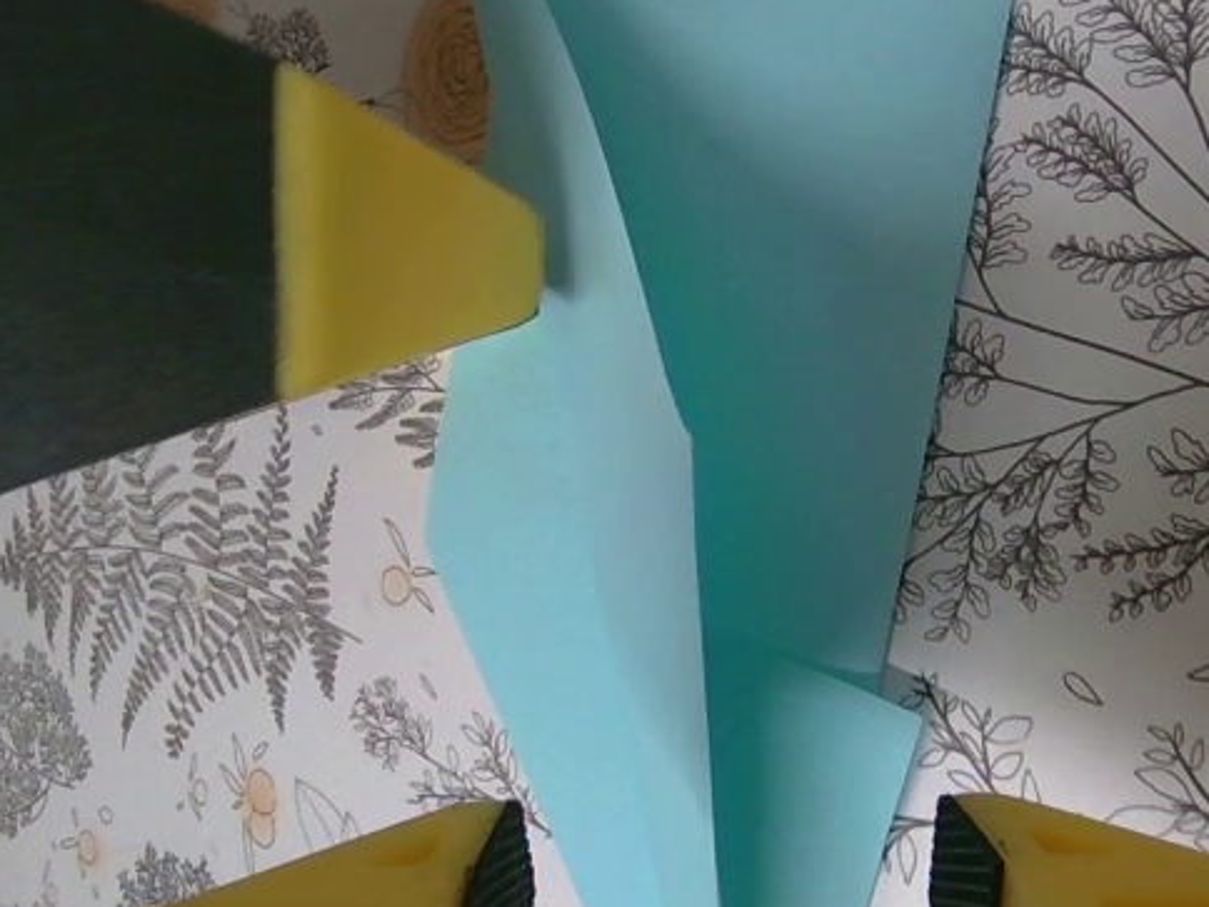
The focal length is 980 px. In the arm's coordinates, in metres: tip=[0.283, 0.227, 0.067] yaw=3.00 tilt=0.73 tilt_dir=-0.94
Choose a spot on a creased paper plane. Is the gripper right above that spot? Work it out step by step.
Creased paper plane: at (740, 298)
Going straight down, the gripper lands at: (930, 737)
Gap right in the picture ≈ -0.027 m
Gap up in the picture ≈ 0.067 m
Picture right, in the arm's axes = (cos(yaw), sin(yaw)) = (cos(3.00), sin(3.00)) = (-0.990, 0.141)
Picture up, in the arm's axes = (-sin(yaw), cos(yaw)) = (-0.141, -0.990)
Move = gap right × picture right + gap up × picture up = -0.027 × (-0.990, 0.141) + 0.067 × (-0.141, -0.990) = (0.017, -0.070) m
Goal = tip + move = (0.283, 0.227) + (0.017, -0.070) = (0.300, 0.157) m
Length of the move = √(0.017² + (-0.070)²) = 0.072 m
Lined up (within 0.02 m)? 0.072 ≥ 0.02, so no
